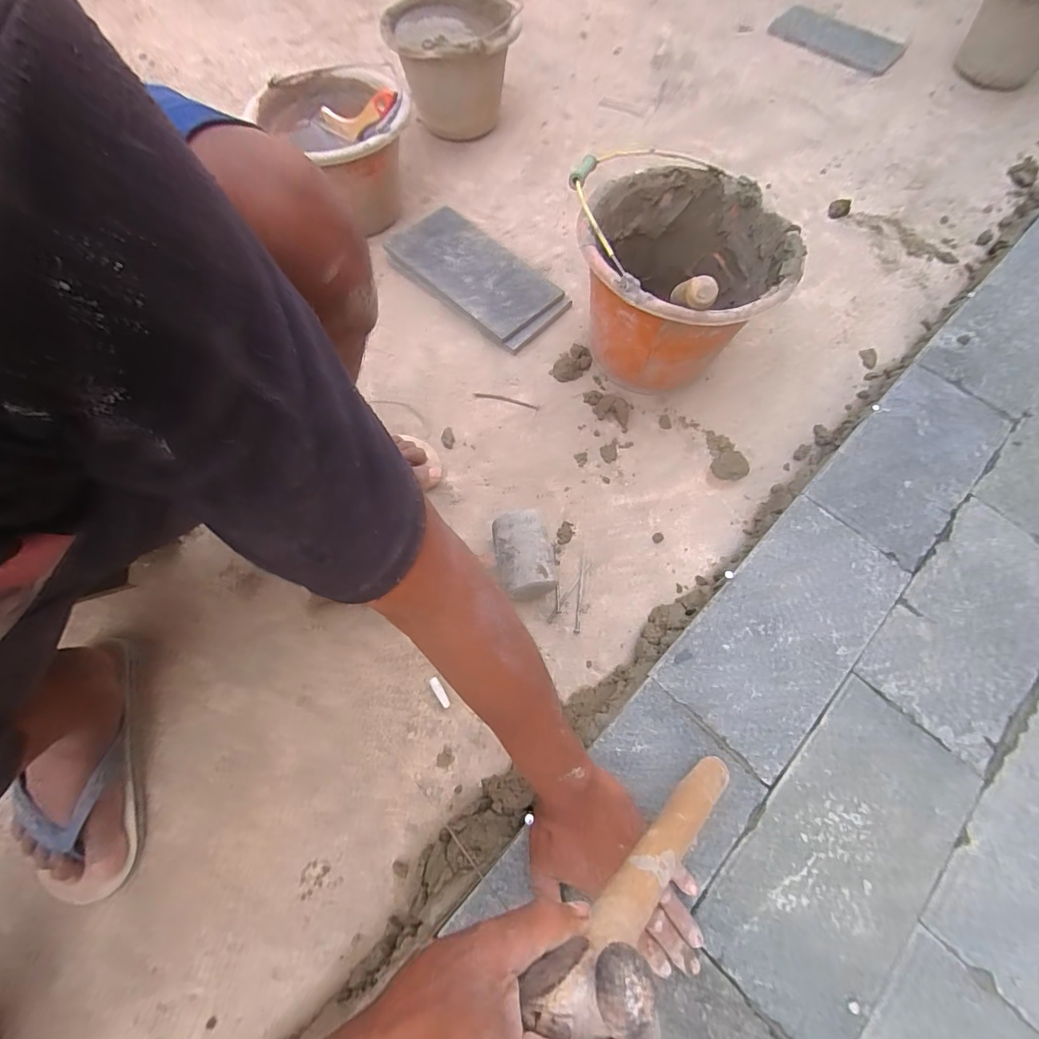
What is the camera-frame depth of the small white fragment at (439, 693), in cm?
54.1
